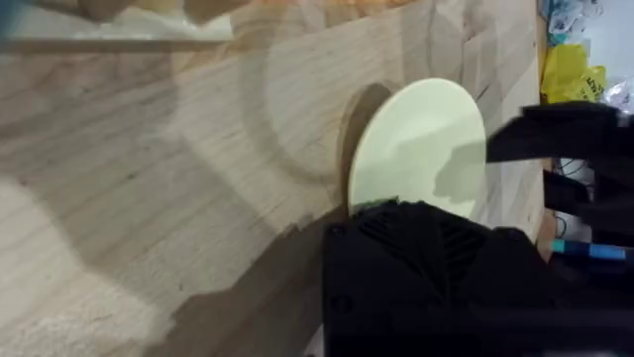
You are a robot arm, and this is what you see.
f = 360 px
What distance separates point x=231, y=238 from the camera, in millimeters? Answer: It's about 134 millimeters away.
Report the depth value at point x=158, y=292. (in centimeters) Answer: It's about 11.3 centimeters away.
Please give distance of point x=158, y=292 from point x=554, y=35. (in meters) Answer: It comes to 2.027 meters.
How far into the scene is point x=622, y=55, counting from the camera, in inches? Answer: 66.1 inches, roughly.
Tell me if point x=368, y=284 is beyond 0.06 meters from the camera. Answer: yes
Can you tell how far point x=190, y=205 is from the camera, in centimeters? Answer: 12.1 centimeters from the camera.
